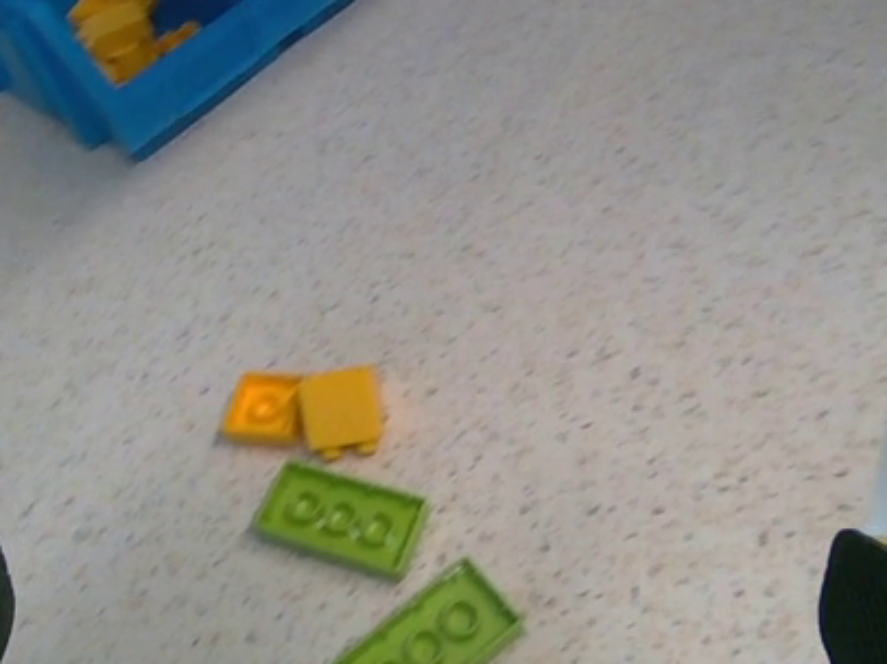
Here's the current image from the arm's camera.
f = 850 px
Check this for me: is the green brick at (355, 523) narrower than 6 centimeters? (Y/N)
Y
with the green brick at (355, 523) as reference, is the green lego at (453, 627) up or down in the image
down
